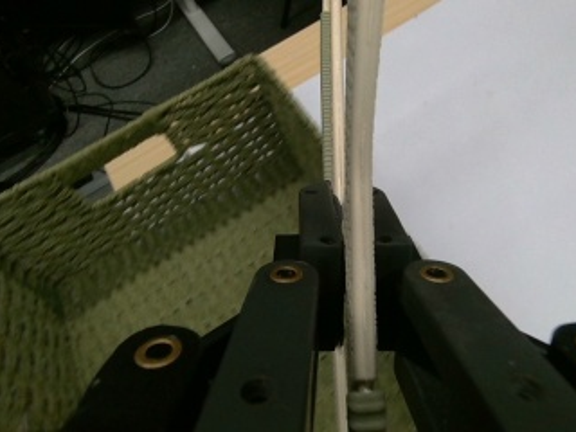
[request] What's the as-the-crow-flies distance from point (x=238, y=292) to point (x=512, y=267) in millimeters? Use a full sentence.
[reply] From point (x=238, y=292) to point (x=512, y=267) it is 224 mm.
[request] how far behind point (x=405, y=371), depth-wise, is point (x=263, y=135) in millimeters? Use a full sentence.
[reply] From the camera, point (x=263, y=135) is more distant than point (x=405, y=371) by 280 mm.
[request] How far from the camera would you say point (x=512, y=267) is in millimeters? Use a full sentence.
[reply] From the viewpoint of this photo, point (x=512, y=267) is 298 mm away.
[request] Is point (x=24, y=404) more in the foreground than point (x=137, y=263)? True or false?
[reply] true
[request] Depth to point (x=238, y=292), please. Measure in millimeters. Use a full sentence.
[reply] Point (x=238, y=292) appears at a camera distance of 335 mm.
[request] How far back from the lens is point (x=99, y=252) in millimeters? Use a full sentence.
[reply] From the viewpoint of this photo, point (x=99, y=252) is 372 mm away.
